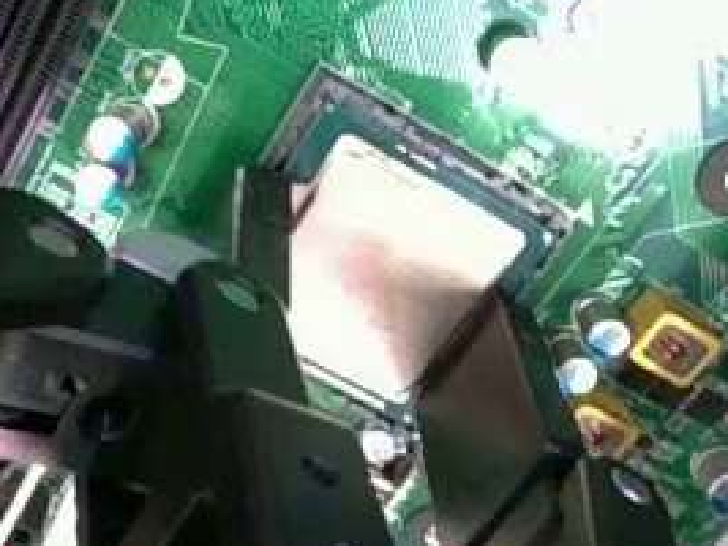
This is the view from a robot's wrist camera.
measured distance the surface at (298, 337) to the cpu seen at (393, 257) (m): 0.018
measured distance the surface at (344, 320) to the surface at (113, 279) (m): 0.051
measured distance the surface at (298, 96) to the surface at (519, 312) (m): 0.042
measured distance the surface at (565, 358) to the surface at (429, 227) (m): 0.028
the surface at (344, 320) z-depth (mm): 157
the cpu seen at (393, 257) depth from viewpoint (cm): 15.3
